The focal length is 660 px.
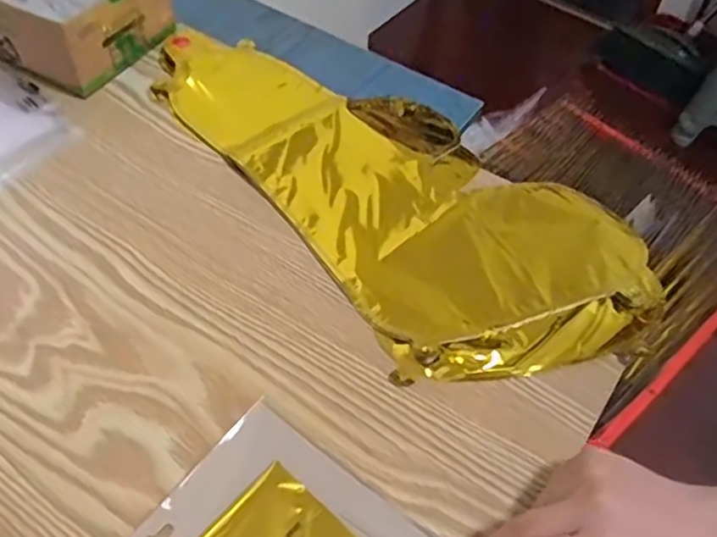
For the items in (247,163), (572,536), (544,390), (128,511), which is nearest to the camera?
(572,536)

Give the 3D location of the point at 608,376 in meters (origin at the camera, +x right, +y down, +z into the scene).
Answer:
(0.159, 0.069, 0.419)

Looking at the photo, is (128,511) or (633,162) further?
(633,162)

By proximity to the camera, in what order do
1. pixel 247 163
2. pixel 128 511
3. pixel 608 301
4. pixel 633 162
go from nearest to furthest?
1. pixel 128 511
2. pixel 608 301
3. pixel 247 163
4. pixel 633 162

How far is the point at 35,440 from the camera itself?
0.381m

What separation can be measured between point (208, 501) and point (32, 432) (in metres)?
0.114

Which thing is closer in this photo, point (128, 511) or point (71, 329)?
point (128, 511)

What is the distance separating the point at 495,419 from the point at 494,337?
5.7 centimetres

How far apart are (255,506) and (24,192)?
30.7 centimetres

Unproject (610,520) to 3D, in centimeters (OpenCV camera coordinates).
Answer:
(11.8, 11.8, 30.8)

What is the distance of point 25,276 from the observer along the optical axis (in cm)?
45.2

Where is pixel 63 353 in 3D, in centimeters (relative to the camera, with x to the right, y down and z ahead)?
(-18.6, 5.4, 41.5)

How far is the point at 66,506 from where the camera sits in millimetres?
360

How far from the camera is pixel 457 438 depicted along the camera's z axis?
0.392 m

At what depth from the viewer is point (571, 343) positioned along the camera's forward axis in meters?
0.429

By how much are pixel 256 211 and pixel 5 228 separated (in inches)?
7.11

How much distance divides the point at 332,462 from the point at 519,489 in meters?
0.107

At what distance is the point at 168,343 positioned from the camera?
424 millimetres

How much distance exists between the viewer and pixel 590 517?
31.2cm

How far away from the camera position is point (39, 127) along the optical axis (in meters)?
0.542

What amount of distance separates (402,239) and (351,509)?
0.633ft

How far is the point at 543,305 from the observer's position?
17.58 inches

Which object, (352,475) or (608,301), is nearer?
(352,475)
